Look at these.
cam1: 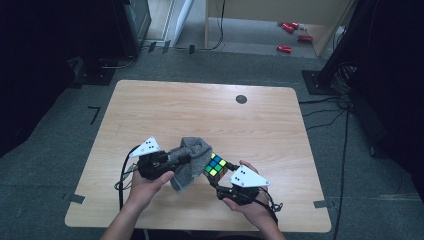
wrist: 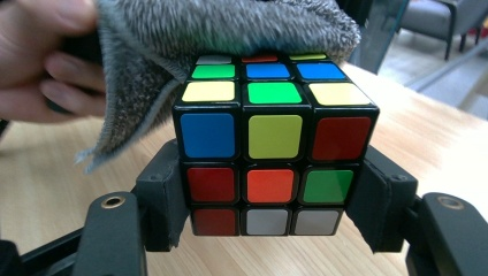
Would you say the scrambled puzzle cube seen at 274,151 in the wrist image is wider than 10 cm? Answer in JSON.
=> {"estimate": false}
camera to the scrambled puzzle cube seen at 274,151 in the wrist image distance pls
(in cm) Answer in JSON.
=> {"estimate_cm": 7.4}
